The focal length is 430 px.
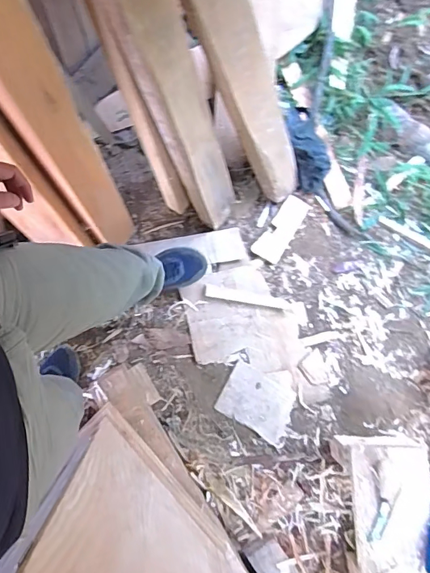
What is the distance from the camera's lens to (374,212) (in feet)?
4.768

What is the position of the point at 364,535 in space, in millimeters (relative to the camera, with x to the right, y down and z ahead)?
(361, 615, 1318)

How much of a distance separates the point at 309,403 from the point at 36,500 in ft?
3.391

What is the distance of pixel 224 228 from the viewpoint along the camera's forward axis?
1.411 meters

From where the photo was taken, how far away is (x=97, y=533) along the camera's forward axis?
0.743 m

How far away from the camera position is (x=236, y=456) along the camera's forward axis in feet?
4.563

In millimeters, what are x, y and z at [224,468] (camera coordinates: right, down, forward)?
(10, 506, 1379)

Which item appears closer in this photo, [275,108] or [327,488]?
[275,108]

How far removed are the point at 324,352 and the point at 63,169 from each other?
37.22 inches

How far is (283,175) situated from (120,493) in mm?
930

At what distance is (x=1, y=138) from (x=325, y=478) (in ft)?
4.175

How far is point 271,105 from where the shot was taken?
1.057 meters

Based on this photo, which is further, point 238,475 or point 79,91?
point 238,475

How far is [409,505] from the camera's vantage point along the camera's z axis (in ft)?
4.351

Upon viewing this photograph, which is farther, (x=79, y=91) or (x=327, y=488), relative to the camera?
(x=327, y=488)

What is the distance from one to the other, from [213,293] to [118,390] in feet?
1.312

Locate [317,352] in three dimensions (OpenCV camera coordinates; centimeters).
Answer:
(29.3, 18.0, 143.3)

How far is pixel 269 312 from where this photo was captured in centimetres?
140.8

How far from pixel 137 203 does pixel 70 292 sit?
791mm

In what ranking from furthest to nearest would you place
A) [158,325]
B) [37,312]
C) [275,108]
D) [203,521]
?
1. [158,325]
2. [203,521]
3. [275,108]
4. [37,312]

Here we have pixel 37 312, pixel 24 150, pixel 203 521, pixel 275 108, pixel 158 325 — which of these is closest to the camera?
pixel 37 312

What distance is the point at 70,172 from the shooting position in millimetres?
959

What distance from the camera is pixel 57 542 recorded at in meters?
0.624
